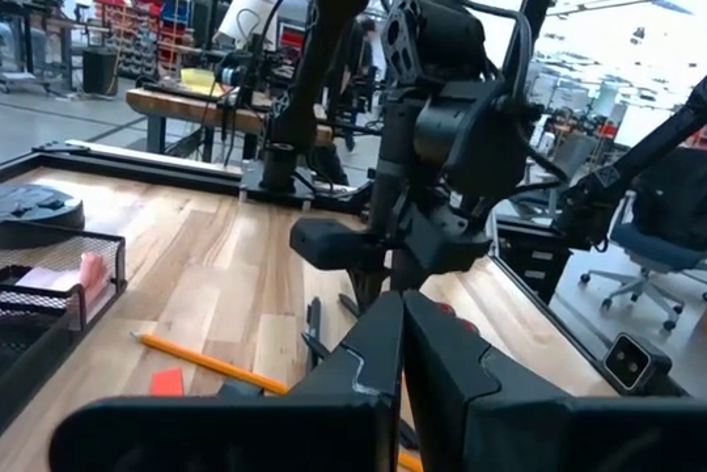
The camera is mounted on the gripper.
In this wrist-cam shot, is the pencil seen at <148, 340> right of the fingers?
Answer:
no
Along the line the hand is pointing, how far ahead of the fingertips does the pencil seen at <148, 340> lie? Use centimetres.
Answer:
Approx. 19.9 cm.
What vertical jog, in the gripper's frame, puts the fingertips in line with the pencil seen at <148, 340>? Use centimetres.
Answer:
The gripper should go 13.9 cm down.
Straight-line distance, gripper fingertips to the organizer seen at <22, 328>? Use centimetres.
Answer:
About 33.3 cm from the organizer seen at <22, 328>.
